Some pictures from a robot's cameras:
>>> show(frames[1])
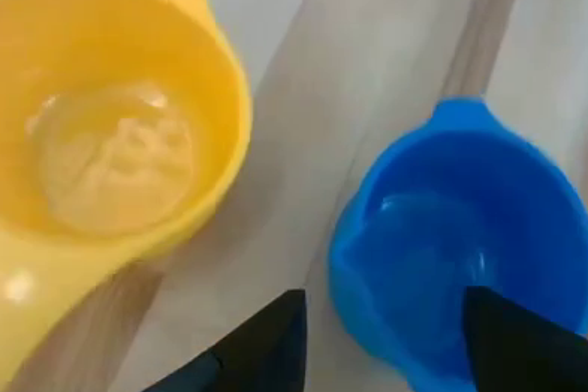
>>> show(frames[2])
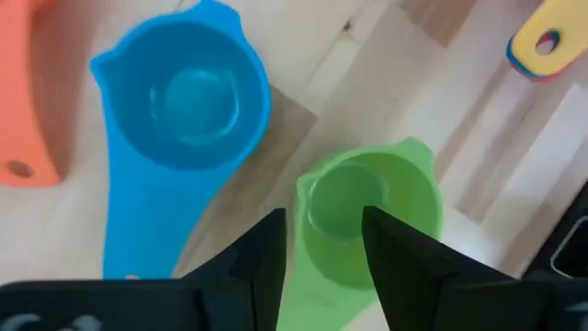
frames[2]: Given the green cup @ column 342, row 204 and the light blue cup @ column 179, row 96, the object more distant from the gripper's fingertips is the light blue cup.
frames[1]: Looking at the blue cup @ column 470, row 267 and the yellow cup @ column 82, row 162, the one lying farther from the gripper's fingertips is the yellow cup.
